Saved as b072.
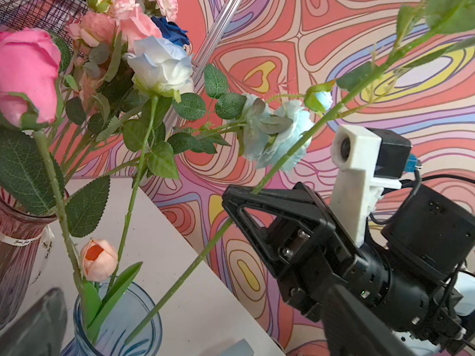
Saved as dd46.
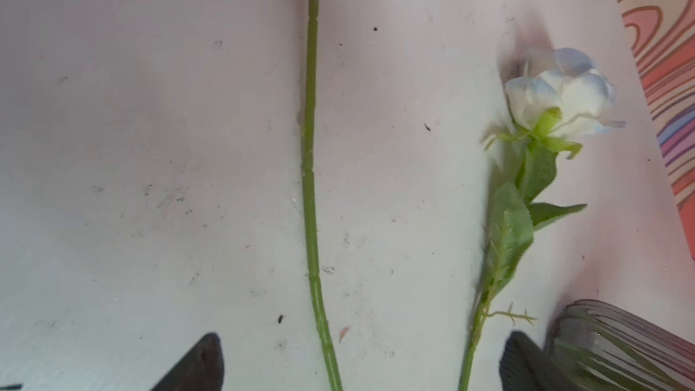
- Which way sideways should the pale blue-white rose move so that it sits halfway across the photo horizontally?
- left
